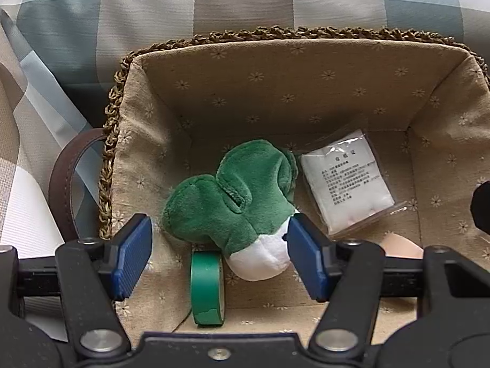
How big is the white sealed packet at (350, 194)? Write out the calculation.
True size ≈ 5.8 cm
Edges: (328, 144), (363, 222)
Size in the image = √((363 - 328)² + (222 - 144)²) = 85 px
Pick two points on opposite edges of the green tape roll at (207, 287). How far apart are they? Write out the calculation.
True size ≈ 2.0 cm
Edges: (189, 288), (224, 288)
Size in the image = 224 - 189 = 35 px
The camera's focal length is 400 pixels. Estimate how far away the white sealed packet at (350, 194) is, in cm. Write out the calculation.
Distance from the camera = focal length · true size / size in the image = 400 · 5.8 / 85 = 27.3 cm
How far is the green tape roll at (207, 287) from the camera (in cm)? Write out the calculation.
Distance from the camera = focal length · true size / size in the image = 400 · 2.0 / 35 = 22.9 cm
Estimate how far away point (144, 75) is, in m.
0.231
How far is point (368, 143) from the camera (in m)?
0.264
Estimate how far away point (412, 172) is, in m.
0.282
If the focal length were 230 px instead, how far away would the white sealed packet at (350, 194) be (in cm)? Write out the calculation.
Distance from the camera = focal length · true size / size in the image = 230 · 5.8 / 85 = 15.7 cm
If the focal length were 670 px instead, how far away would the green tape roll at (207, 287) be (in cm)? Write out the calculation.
Distance from the camera = focal length · true size / size in the image = 670 · 2.0 / 35 = 38.3 cm
